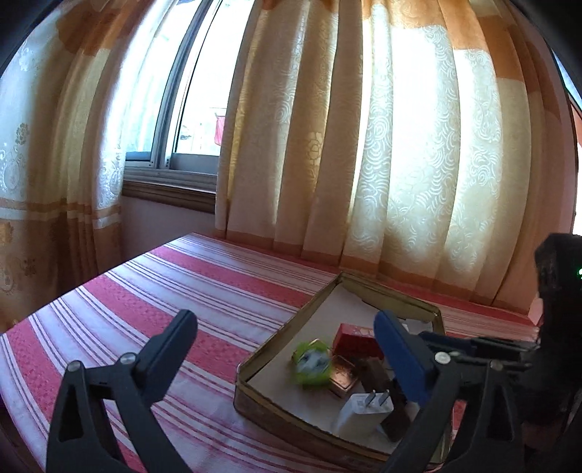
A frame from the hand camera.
Question: Tell me the distance from the viewpoint to the surface at [214, 165]. (Unit: millimeters)
Answer: 680

Question: distance camera the surface at [381, 77]
(Unit: millimeters)
Answer: 328

Question: For this photo, is the surface at [135, 248] or the surface at [111, 319] closer to the camera?
Answer: surface at [111, 319]

Question: Calculate the distance from the surface at [135, 248] to the surface at [164, 323]. (Unit: millimeters)
Answer: 627

Question: Tell me how far into the scene the surface at [112, 309] sits, measured from the camera. (Unit: millimeters)
Answer: 230

Question: Tell me how far into the scene the surface at [164, 323] sits, measured from the camera. (Unit: millimeters)
Answer: 242

